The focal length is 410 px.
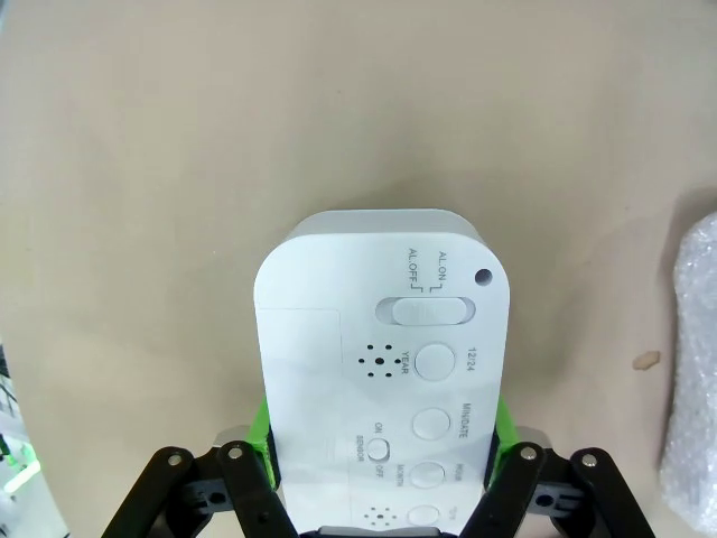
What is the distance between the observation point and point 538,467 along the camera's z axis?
8.6 cm

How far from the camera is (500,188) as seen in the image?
0.458 feet

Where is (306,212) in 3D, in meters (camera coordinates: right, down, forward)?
(-0.019, -0.024, 0.149)

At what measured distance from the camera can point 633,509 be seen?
67 mm

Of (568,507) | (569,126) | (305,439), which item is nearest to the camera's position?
(568,507)

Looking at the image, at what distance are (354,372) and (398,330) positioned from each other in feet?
0.052

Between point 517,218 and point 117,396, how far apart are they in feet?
0.684

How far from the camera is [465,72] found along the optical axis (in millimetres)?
129

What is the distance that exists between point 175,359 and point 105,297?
0.149 feet

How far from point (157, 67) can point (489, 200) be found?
142 mm

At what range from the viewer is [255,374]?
16.9 centimetres

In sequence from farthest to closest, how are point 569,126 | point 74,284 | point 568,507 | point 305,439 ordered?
1. point 74,284
2. point 569,126
3. point 305,439
4. point 568,507

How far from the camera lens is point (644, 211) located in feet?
0.442

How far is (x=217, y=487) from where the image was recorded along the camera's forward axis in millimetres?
91

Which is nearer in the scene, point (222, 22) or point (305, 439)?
point (305, 439)

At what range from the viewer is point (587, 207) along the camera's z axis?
13.7 centimetres

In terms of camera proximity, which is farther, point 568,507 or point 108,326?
point 108,326

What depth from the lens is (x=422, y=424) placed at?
4.10 inches

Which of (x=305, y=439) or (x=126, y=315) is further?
(x=126, y=315)

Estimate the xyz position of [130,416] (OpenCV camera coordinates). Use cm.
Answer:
(-12.2, 7.4, 18.6)

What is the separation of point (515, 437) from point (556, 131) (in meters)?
0.107

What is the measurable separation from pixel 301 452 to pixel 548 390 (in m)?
0.111

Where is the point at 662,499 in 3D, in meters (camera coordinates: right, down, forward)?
(0.190, 0.138, 0.174)
